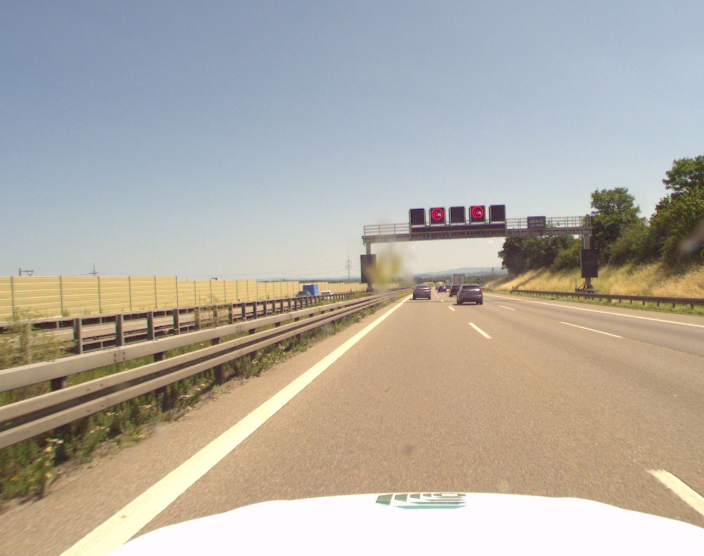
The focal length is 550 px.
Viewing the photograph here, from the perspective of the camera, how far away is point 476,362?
1052 centimetres

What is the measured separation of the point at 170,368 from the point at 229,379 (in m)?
2.39

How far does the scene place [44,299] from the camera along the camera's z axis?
43756 millimetres

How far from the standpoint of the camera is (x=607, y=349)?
463 inches

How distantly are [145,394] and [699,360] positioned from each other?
9477 millimetres

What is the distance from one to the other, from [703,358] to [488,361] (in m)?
4.15

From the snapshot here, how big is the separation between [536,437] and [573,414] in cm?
111

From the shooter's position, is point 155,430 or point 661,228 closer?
point 155,430

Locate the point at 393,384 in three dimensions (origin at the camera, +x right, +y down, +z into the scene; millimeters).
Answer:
(681, 1599, 8410)

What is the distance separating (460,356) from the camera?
1121 centimetres

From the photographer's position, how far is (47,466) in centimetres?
453

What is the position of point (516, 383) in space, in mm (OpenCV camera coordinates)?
(2503, 1567, 8073)

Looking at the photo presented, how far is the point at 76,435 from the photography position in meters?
5.16

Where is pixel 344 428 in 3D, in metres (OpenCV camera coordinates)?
(-0.04, 1.59, 5.94)

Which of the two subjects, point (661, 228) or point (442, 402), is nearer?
point (442, 402)

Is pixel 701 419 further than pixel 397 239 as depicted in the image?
No

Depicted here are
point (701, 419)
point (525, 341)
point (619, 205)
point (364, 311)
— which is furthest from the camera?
point (619, 205)

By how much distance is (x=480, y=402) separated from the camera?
6.88m

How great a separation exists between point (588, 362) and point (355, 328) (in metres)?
10.6

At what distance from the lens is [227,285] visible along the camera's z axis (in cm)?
8127

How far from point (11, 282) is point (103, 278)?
35.5ft

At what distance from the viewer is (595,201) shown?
2895 inches

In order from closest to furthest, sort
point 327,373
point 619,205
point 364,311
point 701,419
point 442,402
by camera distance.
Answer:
point 701,419 < point 442,402 < point 327,373 < point 364,311 < point 619,205
